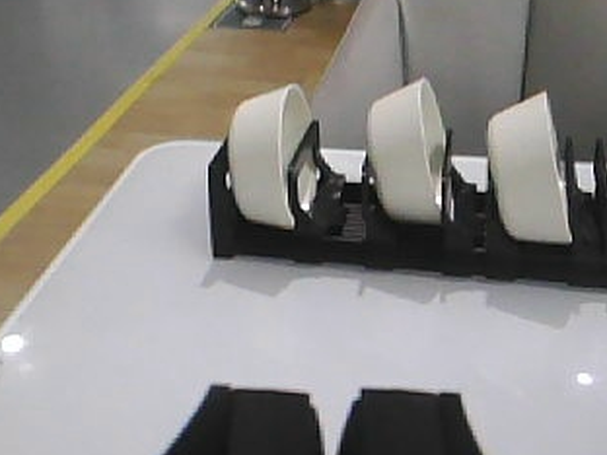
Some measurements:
lens-to-point at (594, 261) distance: 27.9 inches.
the point at (553, 327)/the point at (226, 424) closer to camera: The point at (226, 424).
d(the point at (84, 454), the point at (594, 261)): 15.3 inches.
viewer distance to the point at (135, 191): 34.4 inches.
the point at (489, 420) depth from viewpoint: 23.2 inches.
d(the point at (135, 191), the point at (434, 63)): 14.5 inches.
